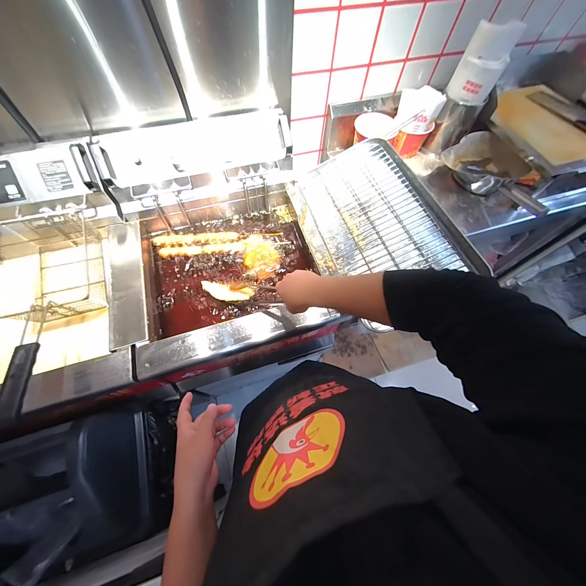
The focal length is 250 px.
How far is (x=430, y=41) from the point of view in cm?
73.1

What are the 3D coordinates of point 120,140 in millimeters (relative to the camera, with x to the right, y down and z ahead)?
(-425, -376, 623)

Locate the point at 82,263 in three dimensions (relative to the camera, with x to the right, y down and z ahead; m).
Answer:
(-0.597, -0.083, 0.713)

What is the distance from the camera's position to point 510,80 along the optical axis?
34.01 inches

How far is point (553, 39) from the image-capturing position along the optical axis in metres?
0.834

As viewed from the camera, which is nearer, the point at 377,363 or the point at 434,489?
the point at 434,489

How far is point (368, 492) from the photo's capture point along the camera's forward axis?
0.562 ft

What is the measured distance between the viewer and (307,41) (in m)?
0.679

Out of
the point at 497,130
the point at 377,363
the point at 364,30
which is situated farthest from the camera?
the point at 377,363

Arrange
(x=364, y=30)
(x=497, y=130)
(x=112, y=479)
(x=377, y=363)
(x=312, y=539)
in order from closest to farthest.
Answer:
1. (x=312, y=539)
2. (x=112, y=479)
3. (x=364, y=30)
4. (x=497, y=130)
5. (x=377, y=363)

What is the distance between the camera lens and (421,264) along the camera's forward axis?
59.6 cm

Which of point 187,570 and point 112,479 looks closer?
point 187,570

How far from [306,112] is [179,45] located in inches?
28.74

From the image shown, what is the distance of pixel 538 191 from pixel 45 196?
1326 mm

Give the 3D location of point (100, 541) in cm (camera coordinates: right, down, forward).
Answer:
(-39.7, 51.6, 51.8)

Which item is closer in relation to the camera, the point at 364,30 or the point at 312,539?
the point at 312,539

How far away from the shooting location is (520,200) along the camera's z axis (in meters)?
0.708

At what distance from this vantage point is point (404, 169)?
660mm

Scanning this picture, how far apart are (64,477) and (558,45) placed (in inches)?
71.76

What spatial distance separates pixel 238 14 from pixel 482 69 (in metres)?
0.946

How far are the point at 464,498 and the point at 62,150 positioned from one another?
92.6 cm

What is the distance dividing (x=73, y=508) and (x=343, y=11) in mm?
1262

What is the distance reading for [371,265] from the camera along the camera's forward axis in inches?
24.80
